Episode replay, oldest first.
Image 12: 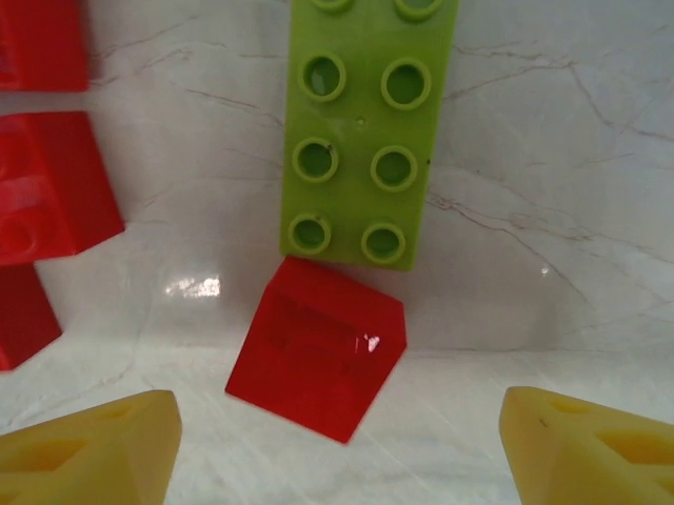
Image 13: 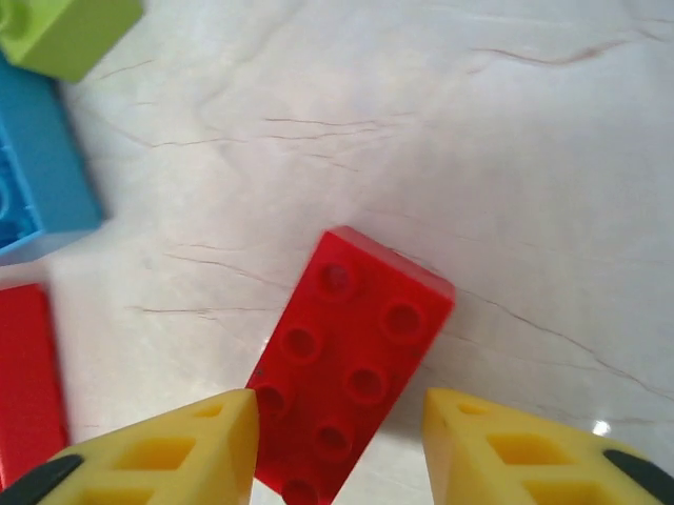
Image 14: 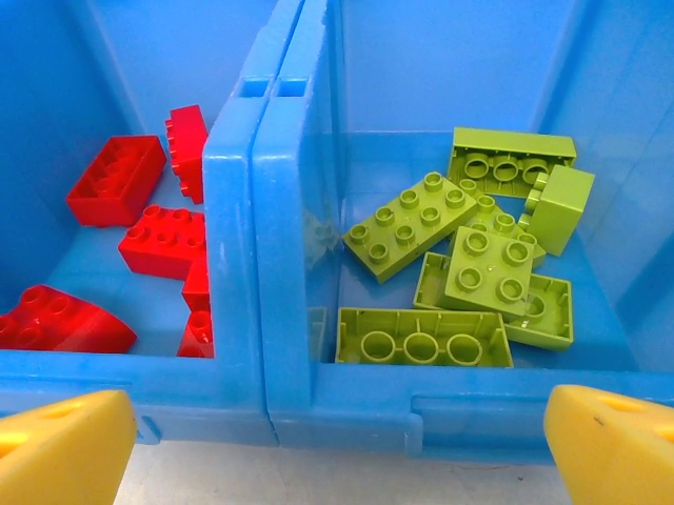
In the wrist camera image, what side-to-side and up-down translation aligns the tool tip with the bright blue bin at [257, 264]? left by 0.7 inches, up by 1.1 inches
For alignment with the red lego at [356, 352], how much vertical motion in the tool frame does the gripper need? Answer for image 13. up by 0.6 inches
